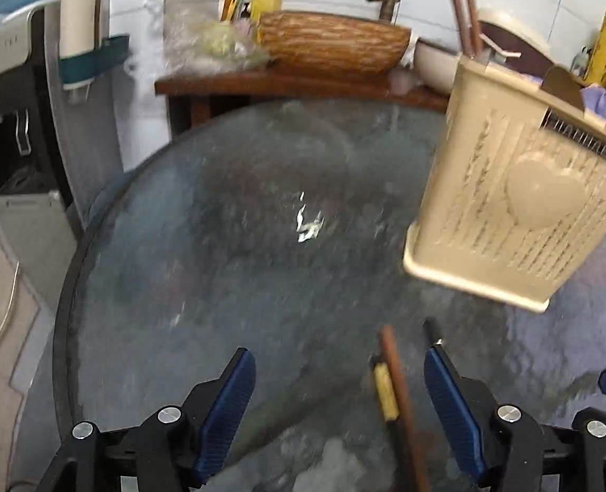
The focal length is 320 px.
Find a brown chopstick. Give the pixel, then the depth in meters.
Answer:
[410,444], 0.139 meters

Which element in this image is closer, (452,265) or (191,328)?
(191,328)

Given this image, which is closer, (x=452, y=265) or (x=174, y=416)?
(x=174, y=416)

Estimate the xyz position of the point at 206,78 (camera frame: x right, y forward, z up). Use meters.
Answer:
(-0.221, 0.623, 0.368)

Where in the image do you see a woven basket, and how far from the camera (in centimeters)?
(331, 42), 58.7 centimeters

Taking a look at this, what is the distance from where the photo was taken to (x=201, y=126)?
1.367ft

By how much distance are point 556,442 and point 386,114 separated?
1.772ft

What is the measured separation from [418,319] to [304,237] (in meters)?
0.11

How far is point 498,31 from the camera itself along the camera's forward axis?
648 mm

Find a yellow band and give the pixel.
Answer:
(385, 394)

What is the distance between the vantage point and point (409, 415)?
0.497 ft

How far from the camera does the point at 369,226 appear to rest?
0.28 meters

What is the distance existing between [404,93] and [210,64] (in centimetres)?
44.5

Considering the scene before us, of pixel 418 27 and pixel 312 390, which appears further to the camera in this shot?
pixel 418 27

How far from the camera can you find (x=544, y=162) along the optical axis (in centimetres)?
14.1

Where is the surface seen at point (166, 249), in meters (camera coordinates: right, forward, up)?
(-0.109, 0.241, -0.001)

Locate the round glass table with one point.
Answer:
(247,239)

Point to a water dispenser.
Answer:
(10, 123)

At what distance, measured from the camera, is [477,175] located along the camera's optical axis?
16.6cm

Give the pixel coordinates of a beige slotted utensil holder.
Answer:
(521,197)

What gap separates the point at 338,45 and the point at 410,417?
68.3 centimetres

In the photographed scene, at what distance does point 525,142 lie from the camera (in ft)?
0.46

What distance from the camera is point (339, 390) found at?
167 mm
